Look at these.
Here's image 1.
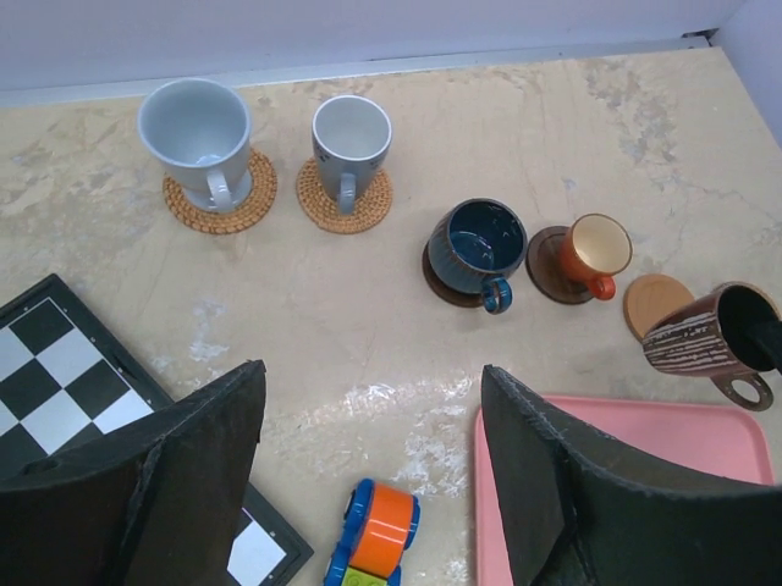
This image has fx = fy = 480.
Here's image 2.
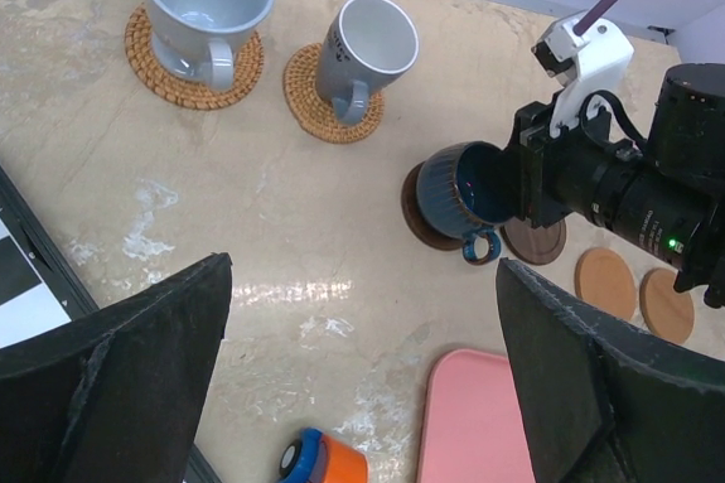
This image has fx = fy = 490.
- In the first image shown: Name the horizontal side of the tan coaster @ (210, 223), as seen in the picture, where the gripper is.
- right
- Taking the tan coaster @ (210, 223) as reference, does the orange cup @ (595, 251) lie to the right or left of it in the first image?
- right
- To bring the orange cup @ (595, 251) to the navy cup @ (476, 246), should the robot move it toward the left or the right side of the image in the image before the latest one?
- left
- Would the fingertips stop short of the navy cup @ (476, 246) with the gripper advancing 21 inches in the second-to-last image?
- no
